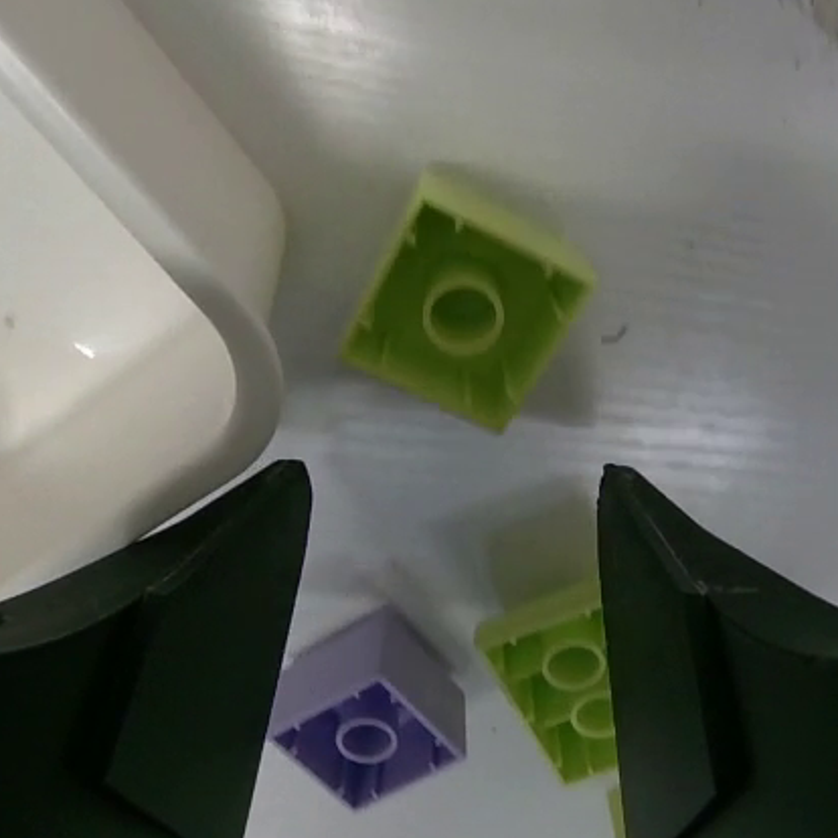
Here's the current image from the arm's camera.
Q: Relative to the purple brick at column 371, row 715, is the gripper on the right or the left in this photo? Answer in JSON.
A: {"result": "right"}
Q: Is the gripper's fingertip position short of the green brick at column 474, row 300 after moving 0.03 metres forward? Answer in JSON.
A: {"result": false}
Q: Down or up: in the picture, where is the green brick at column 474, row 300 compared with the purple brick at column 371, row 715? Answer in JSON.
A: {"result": "up"}
